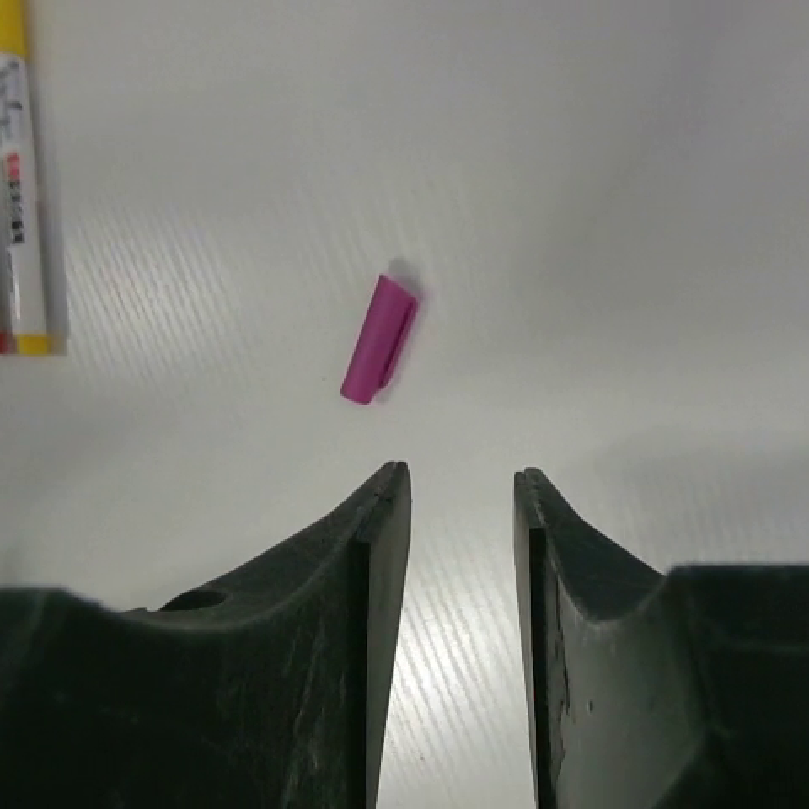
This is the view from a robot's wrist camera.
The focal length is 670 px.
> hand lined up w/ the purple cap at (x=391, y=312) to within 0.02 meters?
No.
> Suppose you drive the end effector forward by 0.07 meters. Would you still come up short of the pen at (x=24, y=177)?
Yes.
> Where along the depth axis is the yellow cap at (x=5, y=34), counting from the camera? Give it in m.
0.219
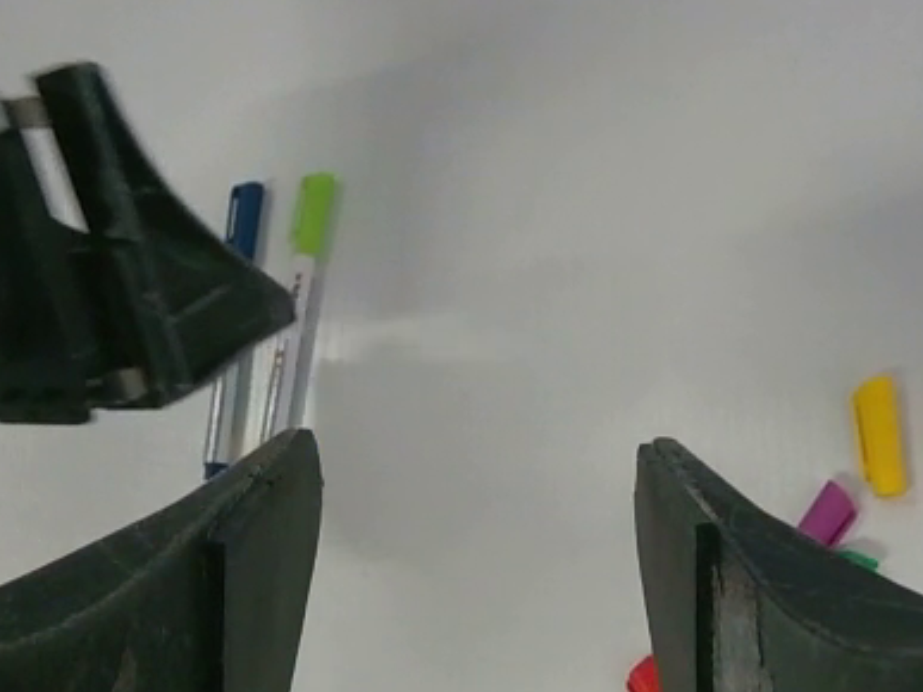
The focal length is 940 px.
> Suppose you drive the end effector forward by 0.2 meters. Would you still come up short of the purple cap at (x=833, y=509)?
No.
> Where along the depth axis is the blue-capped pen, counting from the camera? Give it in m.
0.434
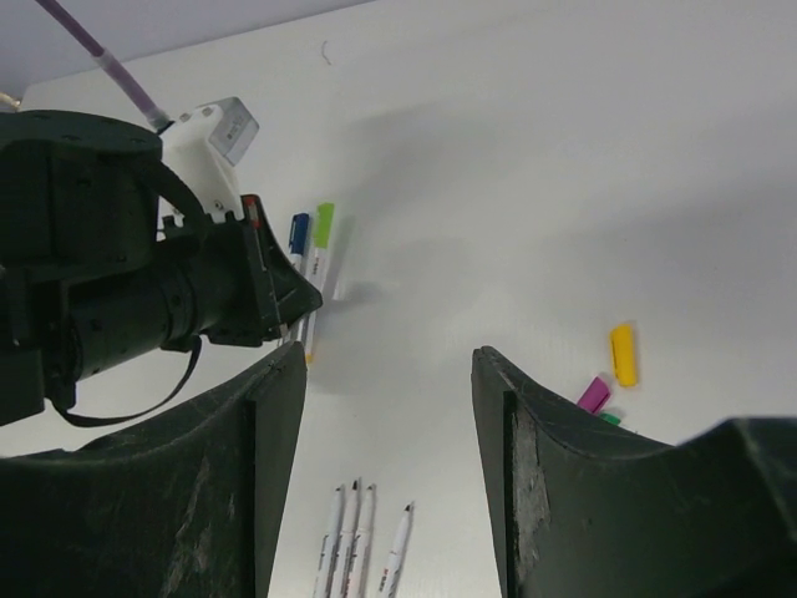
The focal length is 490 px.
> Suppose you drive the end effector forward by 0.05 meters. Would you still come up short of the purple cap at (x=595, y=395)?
Yes.
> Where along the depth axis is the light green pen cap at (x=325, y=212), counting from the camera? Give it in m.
0.452
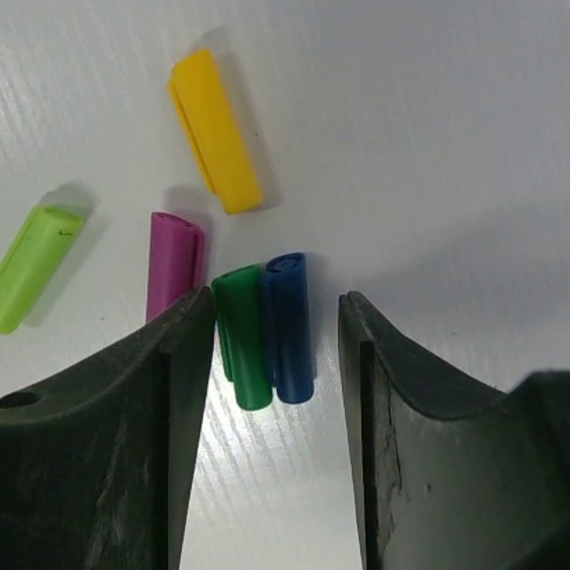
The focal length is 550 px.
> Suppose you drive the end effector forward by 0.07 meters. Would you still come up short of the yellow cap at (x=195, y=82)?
No.
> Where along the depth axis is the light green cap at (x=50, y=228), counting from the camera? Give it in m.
0.147
